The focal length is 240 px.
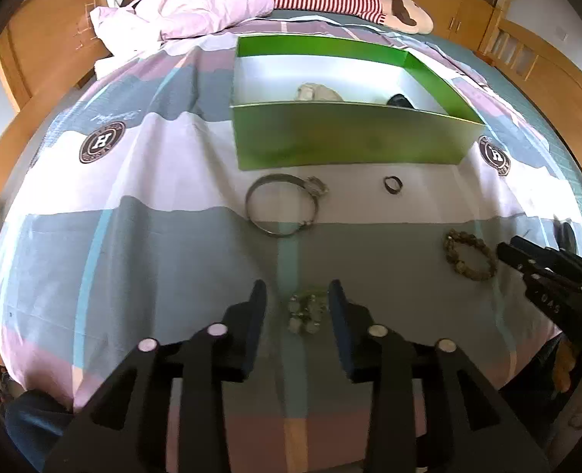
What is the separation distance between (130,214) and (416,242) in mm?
250

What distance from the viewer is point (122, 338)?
0.13 meters

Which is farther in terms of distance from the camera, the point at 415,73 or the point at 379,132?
the point at 415,73

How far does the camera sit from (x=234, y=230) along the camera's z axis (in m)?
0.18

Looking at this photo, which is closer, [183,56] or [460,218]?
[460,218]

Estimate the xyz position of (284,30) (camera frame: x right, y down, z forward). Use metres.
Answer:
(-0.022, -0.542, 0.447)

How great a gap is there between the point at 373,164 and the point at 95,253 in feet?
0.95

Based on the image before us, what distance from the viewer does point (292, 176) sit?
208 millimetres

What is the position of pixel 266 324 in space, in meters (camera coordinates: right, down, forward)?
(-0.017, 0.060, 0.153)

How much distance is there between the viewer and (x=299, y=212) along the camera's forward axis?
0.20 meters

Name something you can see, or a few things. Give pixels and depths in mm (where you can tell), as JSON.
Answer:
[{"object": "green box", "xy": [349, 142], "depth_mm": 196}, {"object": "small dark ring", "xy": [393, 184]}, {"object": "crumpled pink cloth", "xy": [189, 11]}, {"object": "striped plush toy", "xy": [345, 2]}, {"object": "metal bangle", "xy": [282, 205]}]

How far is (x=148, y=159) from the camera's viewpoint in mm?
203

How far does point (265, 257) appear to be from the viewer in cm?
17.6

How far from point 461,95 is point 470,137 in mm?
330

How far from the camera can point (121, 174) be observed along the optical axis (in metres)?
0.20

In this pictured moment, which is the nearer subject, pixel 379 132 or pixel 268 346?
pixel 268 346

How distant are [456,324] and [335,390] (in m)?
0.12

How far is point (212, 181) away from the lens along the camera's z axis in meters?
0.20
